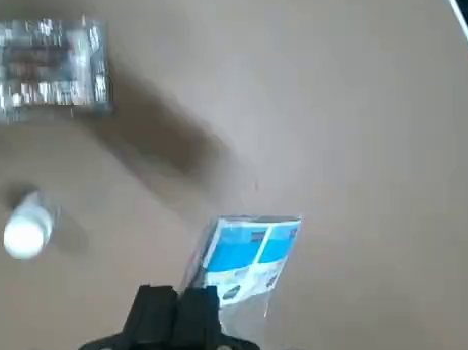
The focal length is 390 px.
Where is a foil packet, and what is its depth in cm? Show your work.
Location: (34, 71)
Edges: (30, 21), (36, 108)
Size in the image = √((36 - 30)² + (108 - 21)²) = 87 px
Real size ≈ 6.5 cm
Distance = focal length · real size / size in the image = 390 · 6.5 / 87 = 29.1 cm
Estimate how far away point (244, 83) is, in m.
0.330
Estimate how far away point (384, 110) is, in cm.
35.6
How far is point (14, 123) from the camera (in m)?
0.314
